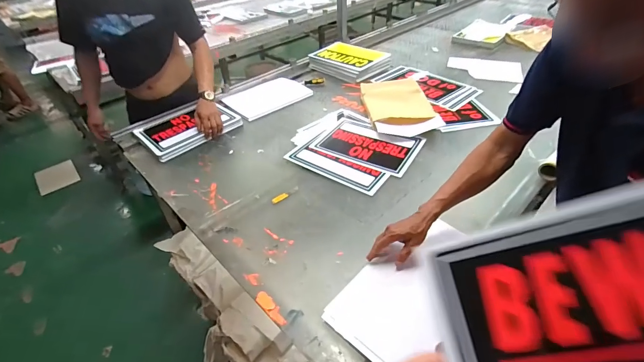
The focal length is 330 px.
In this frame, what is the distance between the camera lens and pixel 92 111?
1461mm

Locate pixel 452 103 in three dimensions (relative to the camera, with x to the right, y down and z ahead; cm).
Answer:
(55.4, -32.7, 139.3)

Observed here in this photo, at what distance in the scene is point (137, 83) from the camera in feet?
4.642

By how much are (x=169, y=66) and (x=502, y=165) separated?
1323 millimetres

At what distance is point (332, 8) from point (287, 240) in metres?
2.307

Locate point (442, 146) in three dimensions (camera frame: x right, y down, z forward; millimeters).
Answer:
(417, -118, 1135)

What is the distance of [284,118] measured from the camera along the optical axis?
1379 mm

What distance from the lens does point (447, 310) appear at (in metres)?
0.326

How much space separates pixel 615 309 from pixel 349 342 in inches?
19.12

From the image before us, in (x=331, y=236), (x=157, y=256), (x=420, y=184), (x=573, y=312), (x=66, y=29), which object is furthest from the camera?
(x=157, y=256)

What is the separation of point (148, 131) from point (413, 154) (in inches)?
40.26

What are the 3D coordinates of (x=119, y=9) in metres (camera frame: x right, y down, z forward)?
(-0.764, -0.649, 1.240)

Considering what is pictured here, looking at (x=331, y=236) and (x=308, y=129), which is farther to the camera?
(x=308, y=129)

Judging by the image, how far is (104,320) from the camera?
167.9 cm

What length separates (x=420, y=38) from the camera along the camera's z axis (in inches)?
79.97

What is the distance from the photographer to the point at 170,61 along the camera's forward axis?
1402mm

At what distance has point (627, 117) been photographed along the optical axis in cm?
52.5

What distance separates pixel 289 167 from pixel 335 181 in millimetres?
174

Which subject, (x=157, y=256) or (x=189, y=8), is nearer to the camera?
(x=189, y=8)

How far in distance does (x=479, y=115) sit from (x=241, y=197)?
38.88 inches

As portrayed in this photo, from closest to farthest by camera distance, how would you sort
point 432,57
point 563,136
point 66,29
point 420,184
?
point 563,136
point 420,184
point 66,29
point 432,57

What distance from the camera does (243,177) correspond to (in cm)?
109.0

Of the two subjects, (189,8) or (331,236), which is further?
(189,8)
